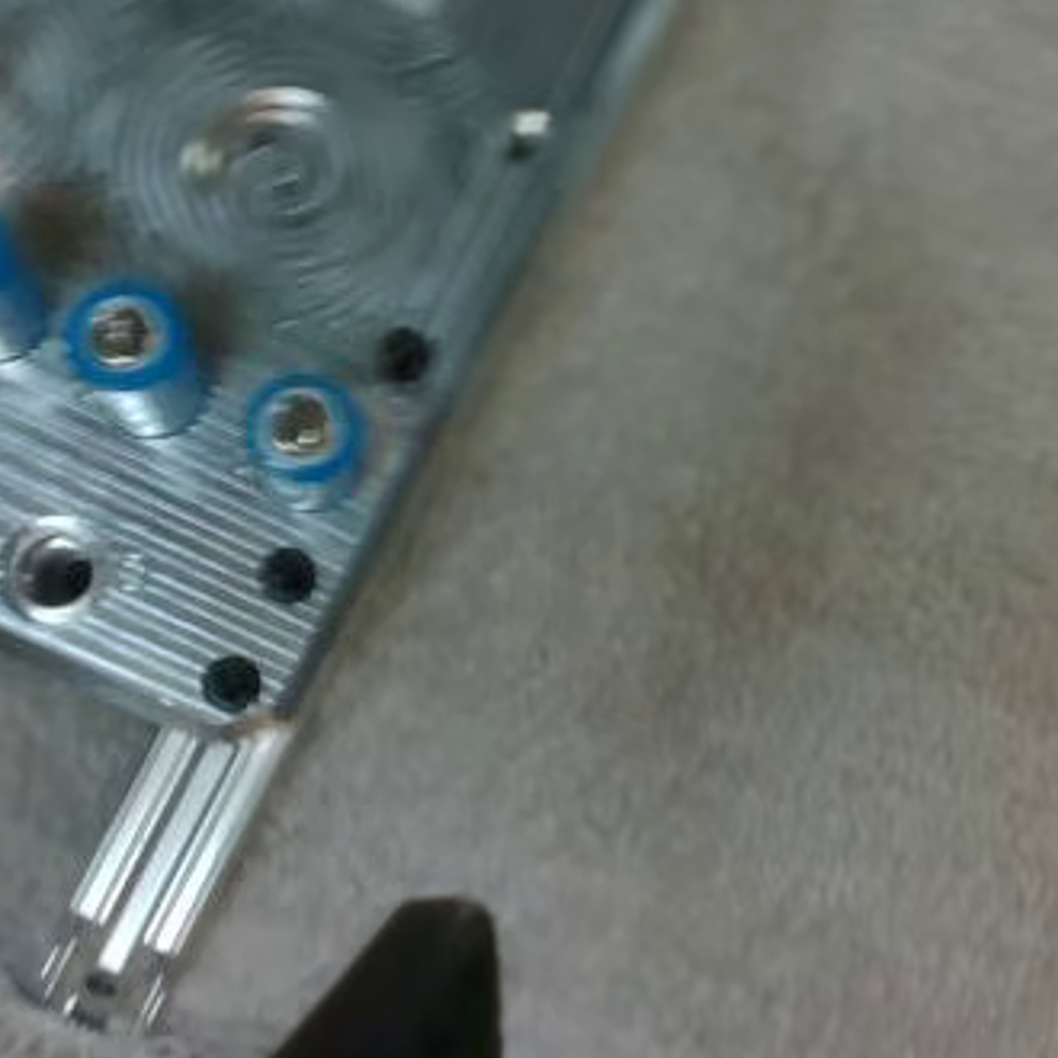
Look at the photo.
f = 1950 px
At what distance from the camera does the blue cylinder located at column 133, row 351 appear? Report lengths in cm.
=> 31.3
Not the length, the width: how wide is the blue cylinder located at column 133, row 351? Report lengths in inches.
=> 0.7
